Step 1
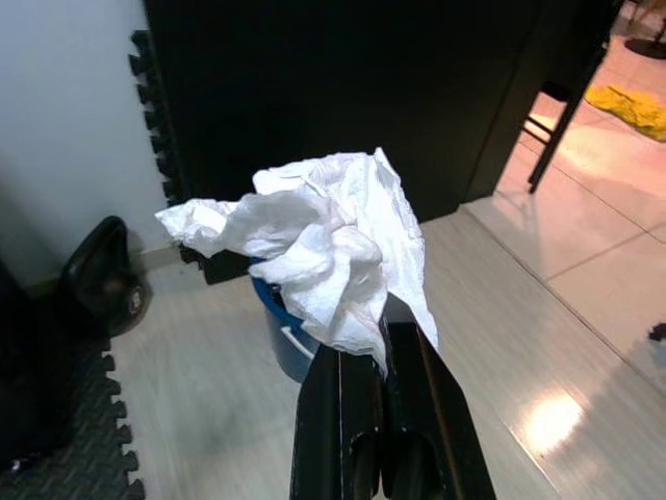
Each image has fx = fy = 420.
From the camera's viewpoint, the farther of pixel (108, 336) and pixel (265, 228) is pixel (108, 336).
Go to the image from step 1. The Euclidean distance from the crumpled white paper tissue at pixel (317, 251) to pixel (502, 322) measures 108.0 cm.
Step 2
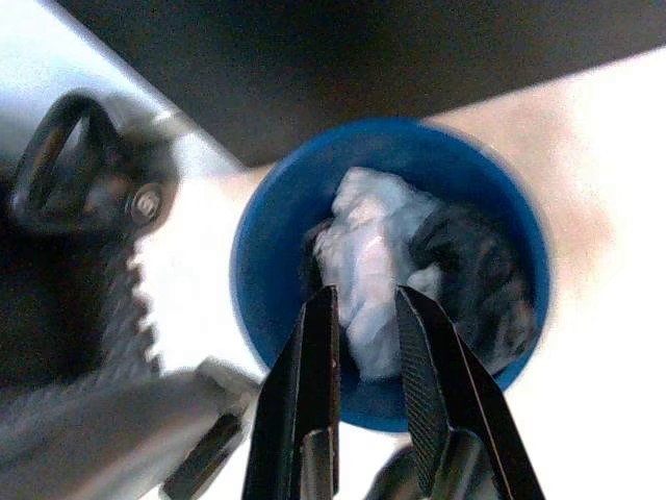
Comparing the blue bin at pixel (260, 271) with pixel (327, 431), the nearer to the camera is pixel (327, 431).
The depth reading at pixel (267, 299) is 44.4 cm.
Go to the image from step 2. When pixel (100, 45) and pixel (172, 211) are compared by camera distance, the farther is pixel (172, 211).
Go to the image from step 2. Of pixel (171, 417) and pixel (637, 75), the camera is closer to pixel (171, 417).
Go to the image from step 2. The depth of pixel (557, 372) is 57.9 cm.
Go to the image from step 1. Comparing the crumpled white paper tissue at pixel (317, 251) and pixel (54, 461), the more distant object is pixel (54, 461).
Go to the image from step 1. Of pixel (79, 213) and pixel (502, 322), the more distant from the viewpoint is pixel (502, 322).
